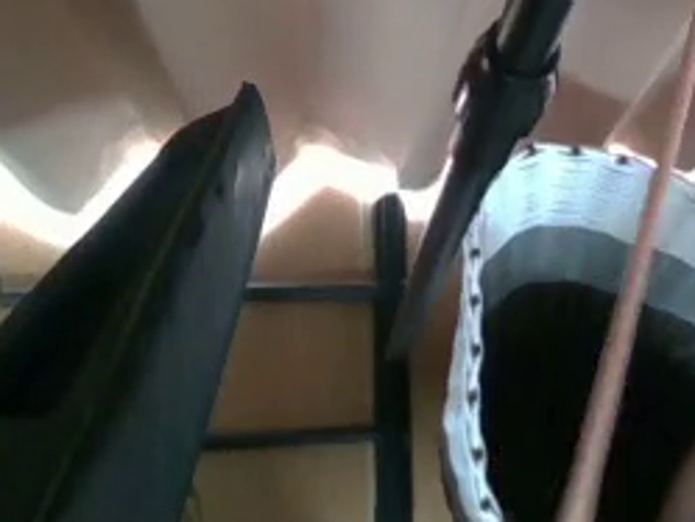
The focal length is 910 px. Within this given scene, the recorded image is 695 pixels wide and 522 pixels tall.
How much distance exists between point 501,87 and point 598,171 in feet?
1.458

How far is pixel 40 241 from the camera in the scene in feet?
3.437

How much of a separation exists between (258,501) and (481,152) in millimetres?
738

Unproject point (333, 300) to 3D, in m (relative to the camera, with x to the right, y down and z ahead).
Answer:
(-0.010, 0.043, 1.070)

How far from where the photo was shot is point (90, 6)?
732 mm

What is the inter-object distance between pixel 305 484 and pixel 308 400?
8.8cm

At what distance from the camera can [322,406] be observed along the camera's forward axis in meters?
1.048

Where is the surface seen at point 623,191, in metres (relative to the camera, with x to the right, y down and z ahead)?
(0.236, -0.058, 0.748)

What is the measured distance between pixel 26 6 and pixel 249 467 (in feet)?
1.762

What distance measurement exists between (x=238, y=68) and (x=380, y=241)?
311 mm

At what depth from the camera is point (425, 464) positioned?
1043mm

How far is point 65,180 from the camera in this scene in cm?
99.1

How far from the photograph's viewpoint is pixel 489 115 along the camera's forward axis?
1.079 ft

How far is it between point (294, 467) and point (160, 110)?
1.323 feet

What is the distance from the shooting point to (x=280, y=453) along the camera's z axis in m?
1.036

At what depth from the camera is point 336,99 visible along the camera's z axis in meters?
0.921

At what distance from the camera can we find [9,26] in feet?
2.336

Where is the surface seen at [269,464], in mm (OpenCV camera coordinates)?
(-75, 216, 1034)
